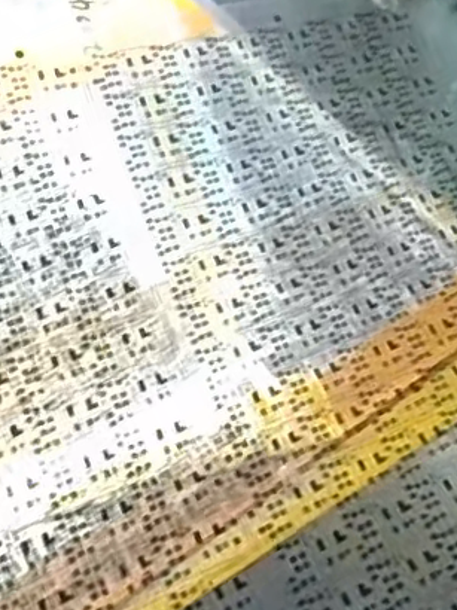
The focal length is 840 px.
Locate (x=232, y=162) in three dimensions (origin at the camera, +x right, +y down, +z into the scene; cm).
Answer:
(0.2, -4.9, 28.5)

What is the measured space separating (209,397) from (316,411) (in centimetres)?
3.3

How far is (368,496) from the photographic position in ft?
0.84

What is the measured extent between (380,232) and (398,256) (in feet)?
0.03

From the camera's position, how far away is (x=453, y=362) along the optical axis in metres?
0.28

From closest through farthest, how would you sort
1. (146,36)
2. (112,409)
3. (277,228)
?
(112,409) → (277,228) → (146,36)

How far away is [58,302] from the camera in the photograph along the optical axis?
25.4 cm

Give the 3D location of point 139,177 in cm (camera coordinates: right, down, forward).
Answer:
(-2.9, -4.2, 27.2)

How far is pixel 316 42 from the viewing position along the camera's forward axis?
309 millimetres

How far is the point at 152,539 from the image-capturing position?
24.1cm

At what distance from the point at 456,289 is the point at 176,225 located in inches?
3.89

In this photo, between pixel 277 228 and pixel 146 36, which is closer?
pixel 277 228

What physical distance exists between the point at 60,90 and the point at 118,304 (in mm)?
73

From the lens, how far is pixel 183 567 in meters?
0.24

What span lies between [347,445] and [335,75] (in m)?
0.14

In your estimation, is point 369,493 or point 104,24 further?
point 104,24

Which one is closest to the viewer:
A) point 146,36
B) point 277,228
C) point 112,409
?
point 112,409

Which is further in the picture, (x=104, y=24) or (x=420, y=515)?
(x=104, y=24)

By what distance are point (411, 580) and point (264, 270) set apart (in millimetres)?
100

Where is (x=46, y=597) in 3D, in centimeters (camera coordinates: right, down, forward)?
(-4.7, 7.4, 23.0)

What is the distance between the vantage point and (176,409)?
0.25m

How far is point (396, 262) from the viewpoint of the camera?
0.949 feet

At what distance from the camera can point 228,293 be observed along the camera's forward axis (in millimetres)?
270
